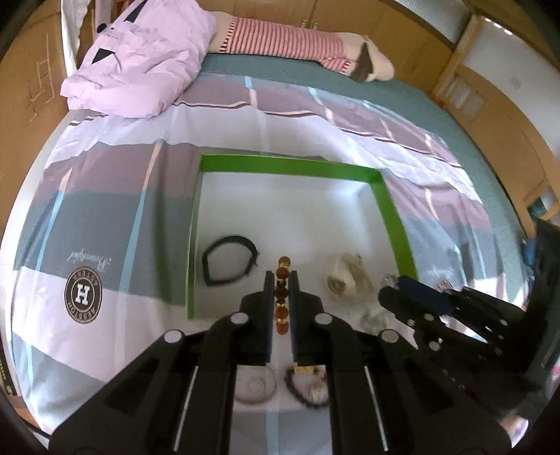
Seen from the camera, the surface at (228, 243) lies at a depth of 28.1 cm.
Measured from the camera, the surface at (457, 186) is 50.7 cm away.
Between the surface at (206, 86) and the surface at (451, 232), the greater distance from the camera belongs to the surface at (206, 86).
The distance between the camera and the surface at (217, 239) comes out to 28.0 cm.
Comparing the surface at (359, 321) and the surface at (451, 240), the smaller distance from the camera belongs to the surface at (359, 321).
